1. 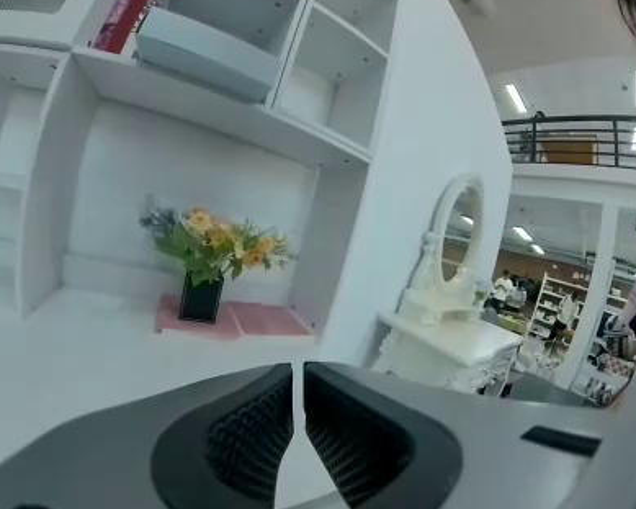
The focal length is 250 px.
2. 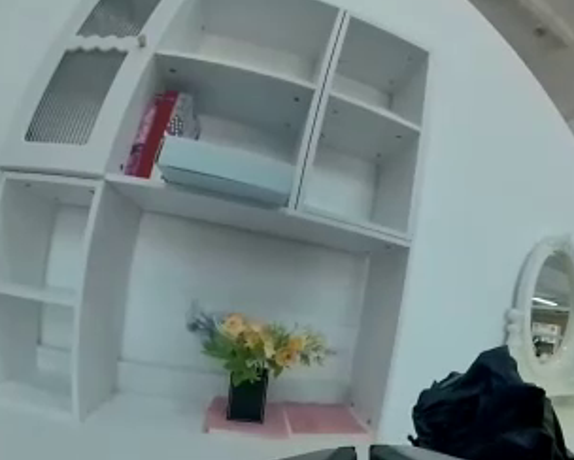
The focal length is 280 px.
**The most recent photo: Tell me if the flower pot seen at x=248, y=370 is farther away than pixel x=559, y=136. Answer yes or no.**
No.

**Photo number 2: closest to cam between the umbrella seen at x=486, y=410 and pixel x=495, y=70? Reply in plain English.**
That would be the umbrella seen at x=486, y=410.

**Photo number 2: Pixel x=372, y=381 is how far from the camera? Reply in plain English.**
Roughly 64.1 centimeters from the viewpoint.

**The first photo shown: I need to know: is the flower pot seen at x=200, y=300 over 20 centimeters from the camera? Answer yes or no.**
Yes.

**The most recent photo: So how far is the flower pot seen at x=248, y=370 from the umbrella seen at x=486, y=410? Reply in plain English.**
Looks like 51.5 centimeters.

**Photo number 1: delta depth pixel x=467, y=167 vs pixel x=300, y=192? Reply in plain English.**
57.8 centimeters.

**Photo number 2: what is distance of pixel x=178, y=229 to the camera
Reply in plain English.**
That's 80.4 centimeters.

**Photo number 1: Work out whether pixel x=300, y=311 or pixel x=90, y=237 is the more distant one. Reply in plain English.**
Pixel x=300, y=311, I'd say.

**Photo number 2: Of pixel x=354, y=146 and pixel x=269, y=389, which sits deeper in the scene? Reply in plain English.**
Farther: pixel x=354, y=146

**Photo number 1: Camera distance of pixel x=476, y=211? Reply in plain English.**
About 145.9 centimeters.

